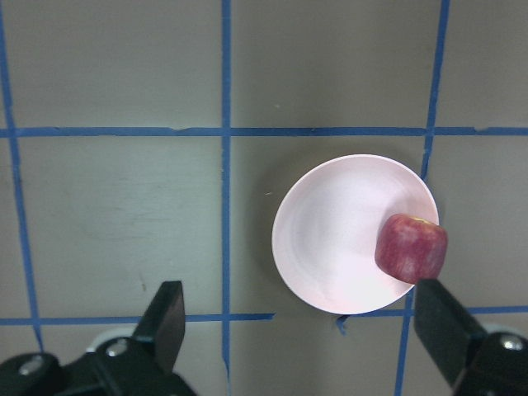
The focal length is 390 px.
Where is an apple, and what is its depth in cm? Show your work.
Position in the image: (411, 245)
Opposite edges: (400, 280), (421, 219)
Size in the image = √((421 − 400)² + (280 − 219)²) = 65 px
True size ≈ 7.1 cm
Depth = focal length × true size / size in the image = 390 × 7.1 / 65 = 42.6 cm
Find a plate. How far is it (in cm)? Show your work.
Position in the image: (332, 214)
Opposite edges: (321, 308), (381, 156)
Size in the image = √((381 − 321)² + (308 − 156)²) = 163 px
True size ≈ 19.9 cm
Depth = focal length × true size / size in the image = 390 × 19.9 / 163 = 47.6 cm
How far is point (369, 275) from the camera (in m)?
0.496
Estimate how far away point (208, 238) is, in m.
0.475
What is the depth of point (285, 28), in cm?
41.8
